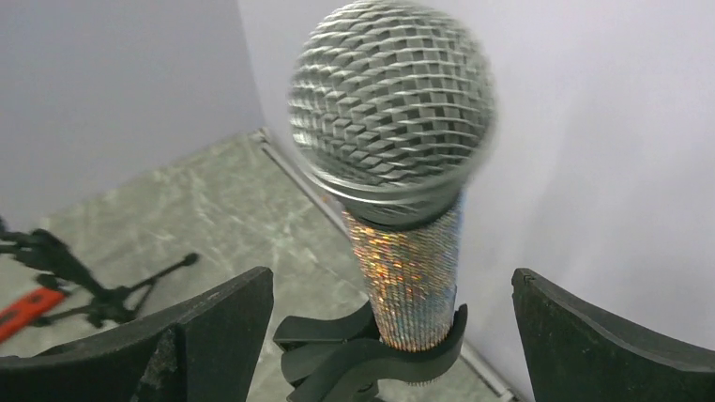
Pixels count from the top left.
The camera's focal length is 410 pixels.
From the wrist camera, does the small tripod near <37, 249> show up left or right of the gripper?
left
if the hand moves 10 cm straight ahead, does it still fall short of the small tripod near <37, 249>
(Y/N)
Y
